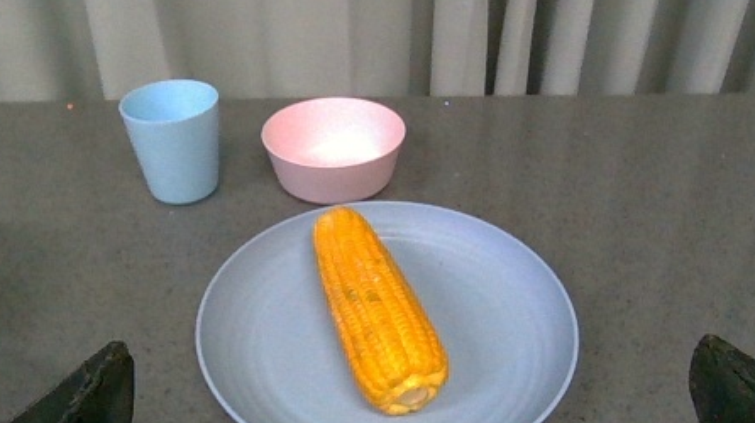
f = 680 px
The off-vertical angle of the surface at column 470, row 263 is 56°.
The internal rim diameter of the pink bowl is 11.5 centimeters.
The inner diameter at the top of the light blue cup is 7.0 centimeters.
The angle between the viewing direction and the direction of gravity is 56°.
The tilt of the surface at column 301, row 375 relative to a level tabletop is 1°.
